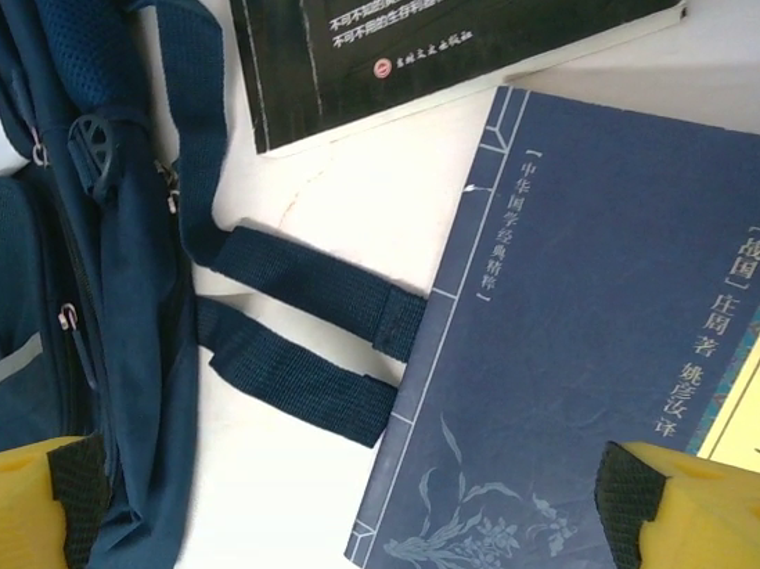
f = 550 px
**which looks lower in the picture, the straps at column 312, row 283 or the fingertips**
the fingertips

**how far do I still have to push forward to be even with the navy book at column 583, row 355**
0.060 metres

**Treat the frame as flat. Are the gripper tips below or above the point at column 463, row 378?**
below

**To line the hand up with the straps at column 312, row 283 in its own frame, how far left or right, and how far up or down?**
left by 0.016 metres, down by 0.030 metres

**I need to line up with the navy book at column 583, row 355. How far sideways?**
right by 0.067 metres

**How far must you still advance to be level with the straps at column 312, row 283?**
0.123 metres

